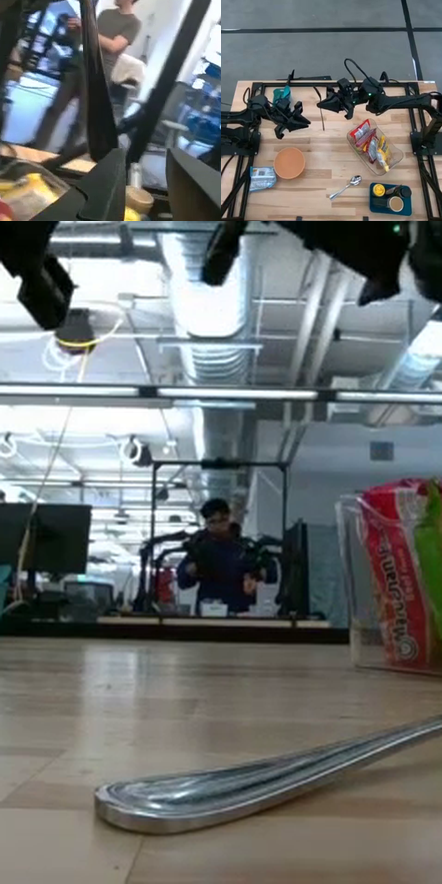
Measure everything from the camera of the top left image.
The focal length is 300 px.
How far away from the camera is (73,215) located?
61 millimetres

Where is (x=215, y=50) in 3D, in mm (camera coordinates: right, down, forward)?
(1593, -909, 4539)

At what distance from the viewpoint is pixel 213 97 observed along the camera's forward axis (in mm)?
4578

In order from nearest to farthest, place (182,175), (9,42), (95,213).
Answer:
1. (95,213)
2. (182,175)
3. (9,42)

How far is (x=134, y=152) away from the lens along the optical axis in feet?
2.441

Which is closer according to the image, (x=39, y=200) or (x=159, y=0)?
(x=39, y=200)

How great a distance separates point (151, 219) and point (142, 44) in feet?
11.551

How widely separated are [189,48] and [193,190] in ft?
2.116

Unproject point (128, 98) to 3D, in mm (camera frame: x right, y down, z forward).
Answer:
(216, -146, 3647)

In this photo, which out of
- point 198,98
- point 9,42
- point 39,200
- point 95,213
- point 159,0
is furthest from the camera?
point 198,98

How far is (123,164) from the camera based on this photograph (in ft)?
0.303

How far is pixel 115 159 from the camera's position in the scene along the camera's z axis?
0.094 metres

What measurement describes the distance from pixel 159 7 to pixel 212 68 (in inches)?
50.40

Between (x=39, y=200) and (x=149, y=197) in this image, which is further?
(x=149, y=197)

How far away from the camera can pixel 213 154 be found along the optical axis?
77.0 cm

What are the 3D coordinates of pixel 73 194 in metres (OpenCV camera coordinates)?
(-0.009, 0.019, 0.070)

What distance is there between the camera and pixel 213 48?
4531mm

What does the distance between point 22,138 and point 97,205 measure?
293.4 centimetres

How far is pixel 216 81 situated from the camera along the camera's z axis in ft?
14.931

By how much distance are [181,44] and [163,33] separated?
3571 millimetres

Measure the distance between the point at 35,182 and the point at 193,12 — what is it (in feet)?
1.608

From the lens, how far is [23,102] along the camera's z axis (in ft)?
11.762

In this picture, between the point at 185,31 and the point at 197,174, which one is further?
the point at 185,31
